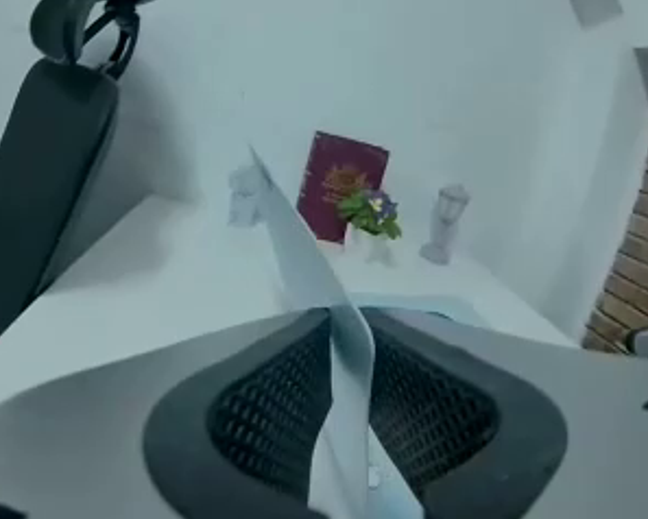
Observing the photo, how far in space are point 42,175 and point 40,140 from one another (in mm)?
81

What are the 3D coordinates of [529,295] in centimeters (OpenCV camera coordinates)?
(54.3, 12.3, 82.9)

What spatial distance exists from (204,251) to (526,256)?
0.806m

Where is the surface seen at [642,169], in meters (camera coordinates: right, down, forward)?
(0.865, -0.176, 0.660)

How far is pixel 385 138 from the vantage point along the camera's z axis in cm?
67.7

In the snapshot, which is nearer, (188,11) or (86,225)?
(188,11)

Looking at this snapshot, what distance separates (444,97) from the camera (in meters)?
0.651

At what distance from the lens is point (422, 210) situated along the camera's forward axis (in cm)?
77.2

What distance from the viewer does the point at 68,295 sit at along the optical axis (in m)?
0.345

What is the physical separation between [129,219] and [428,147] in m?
0.640

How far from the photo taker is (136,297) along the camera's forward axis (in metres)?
0.388

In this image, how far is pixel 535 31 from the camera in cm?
60.0

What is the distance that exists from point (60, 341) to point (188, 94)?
1.646ft

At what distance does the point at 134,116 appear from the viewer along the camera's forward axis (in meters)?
0.578

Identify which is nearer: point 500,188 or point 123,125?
point 123,125

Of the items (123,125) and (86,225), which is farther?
(86,225)

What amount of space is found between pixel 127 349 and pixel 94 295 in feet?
0.320

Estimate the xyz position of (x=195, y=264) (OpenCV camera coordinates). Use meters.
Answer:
(-0.194, 0.014, 0.496)

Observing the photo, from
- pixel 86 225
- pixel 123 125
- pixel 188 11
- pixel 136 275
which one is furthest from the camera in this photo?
pixel 86 225

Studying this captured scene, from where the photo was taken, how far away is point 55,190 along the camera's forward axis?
294mm

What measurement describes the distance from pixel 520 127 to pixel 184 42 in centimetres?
82.0

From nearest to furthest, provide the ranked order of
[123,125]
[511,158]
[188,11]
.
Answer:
[188,11], [123,125], [511,158]

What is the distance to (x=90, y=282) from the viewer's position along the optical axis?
14.91 inches
